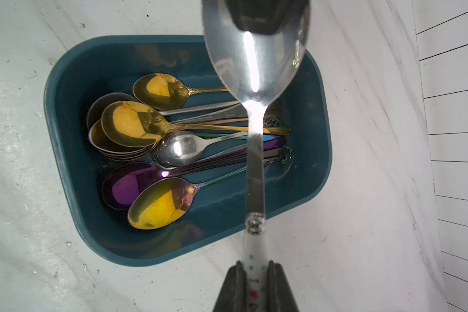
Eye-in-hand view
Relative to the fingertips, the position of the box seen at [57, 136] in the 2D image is higher.
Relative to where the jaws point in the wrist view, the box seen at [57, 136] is 36 mm up.
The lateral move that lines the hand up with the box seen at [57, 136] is 129 mm to the left.
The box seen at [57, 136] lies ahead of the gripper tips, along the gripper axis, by 65 mm.
